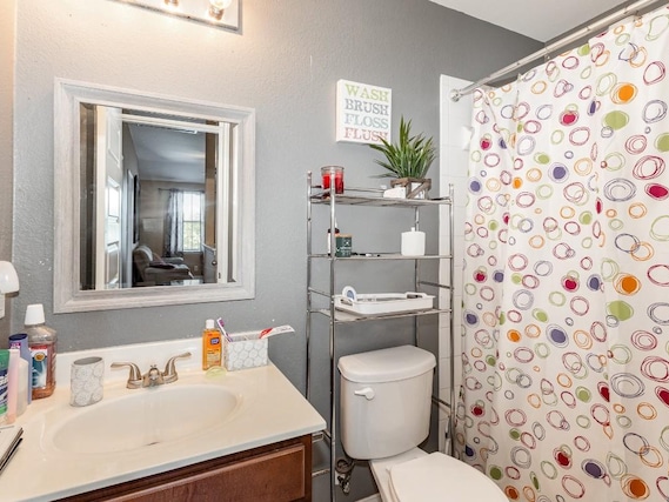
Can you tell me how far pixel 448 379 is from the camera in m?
1.80

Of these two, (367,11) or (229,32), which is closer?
(229,32)

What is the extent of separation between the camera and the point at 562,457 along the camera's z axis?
1.37m

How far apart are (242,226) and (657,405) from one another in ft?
4.76

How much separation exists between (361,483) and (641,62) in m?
1.89

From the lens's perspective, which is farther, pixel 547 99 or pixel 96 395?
pixel 547 99

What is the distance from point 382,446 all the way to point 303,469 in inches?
22.9

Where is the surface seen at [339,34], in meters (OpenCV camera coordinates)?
(0.02, -0.91, 1.52)

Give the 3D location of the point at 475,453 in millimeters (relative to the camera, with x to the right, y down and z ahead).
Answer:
(671, 963, 1724)

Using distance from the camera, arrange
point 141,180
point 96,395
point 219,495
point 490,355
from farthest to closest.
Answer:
point 490,355, point 141,180, point 96,395, point 219,495

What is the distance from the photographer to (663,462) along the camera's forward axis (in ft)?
3.57

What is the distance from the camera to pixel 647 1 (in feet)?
3.61

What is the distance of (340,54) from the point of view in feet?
4.97

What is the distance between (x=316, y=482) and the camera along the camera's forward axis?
1.48m

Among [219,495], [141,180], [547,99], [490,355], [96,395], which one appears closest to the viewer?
[219,495]

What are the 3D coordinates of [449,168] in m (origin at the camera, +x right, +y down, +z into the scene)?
(0.58, -0.41, 1.81)

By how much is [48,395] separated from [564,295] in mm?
1730

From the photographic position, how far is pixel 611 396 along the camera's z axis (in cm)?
120

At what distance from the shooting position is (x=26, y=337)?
3.17 feet

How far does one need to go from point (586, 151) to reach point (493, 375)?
102 centimetres

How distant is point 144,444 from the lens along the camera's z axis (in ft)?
3.36

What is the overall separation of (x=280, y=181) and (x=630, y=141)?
3.86 feet

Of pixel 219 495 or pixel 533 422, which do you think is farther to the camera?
pixel 533 422
